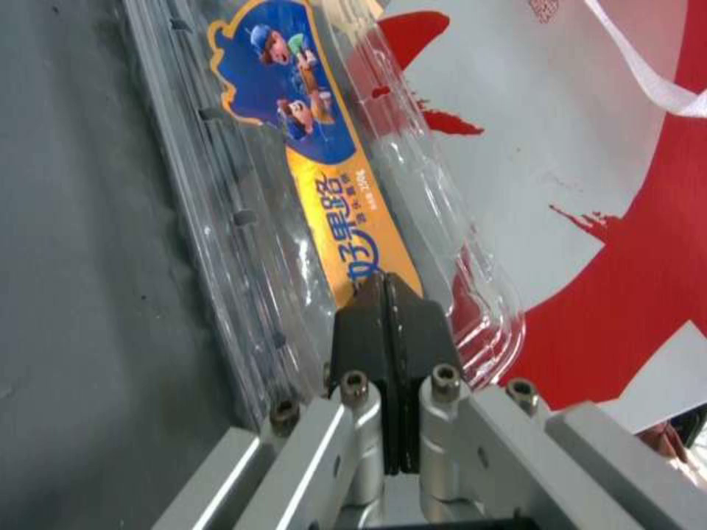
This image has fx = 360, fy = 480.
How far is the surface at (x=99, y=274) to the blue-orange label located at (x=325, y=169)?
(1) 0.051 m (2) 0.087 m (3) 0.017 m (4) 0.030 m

(2)

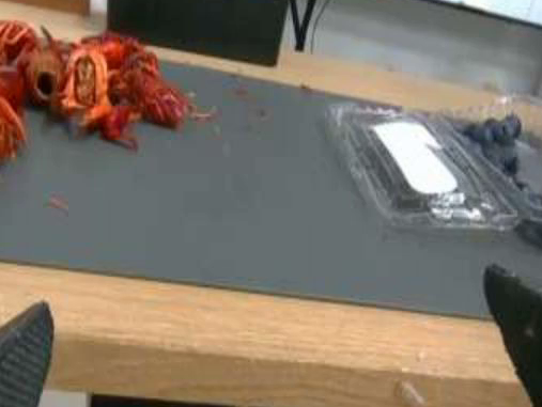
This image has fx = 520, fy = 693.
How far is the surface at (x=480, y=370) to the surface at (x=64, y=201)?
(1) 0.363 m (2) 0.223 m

(2)

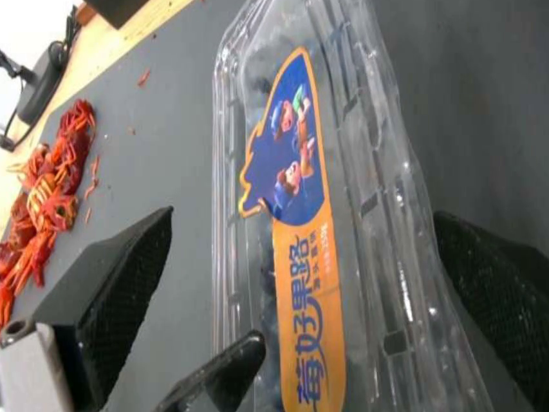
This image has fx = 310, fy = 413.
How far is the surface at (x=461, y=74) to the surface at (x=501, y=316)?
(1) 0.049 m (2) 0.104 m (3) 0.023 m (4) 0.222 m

(2)

